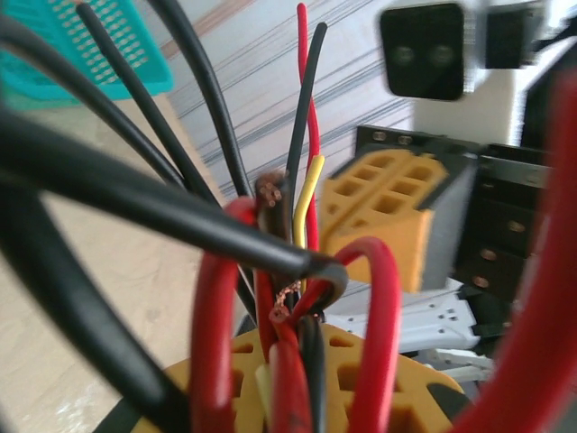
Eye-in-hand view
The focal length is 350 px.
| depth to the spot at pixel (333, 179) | 0.158 meters. |
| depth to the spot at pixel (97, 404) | 0.328 meters. |
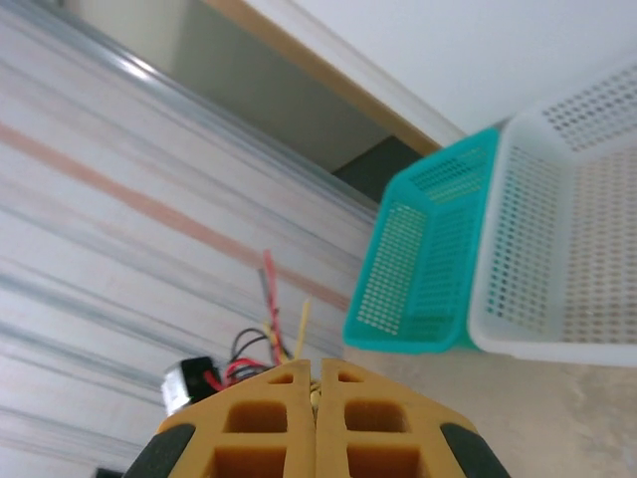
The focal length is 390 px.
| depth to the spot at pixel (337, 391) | 0.075 meters. |
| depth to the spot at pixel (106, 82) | 0.779 meters. |
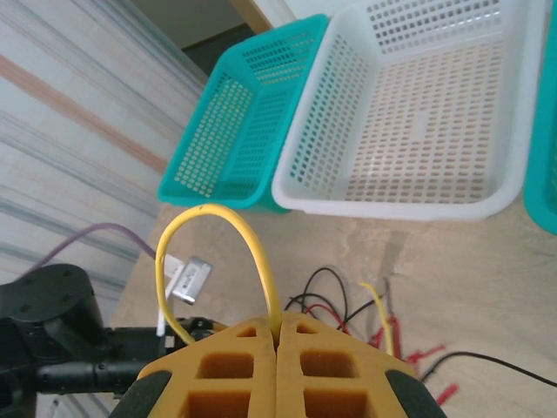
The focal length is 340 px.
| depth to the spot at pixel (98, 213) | 0.753 meters. |
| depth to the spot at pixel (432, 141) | 0.442 meters. |
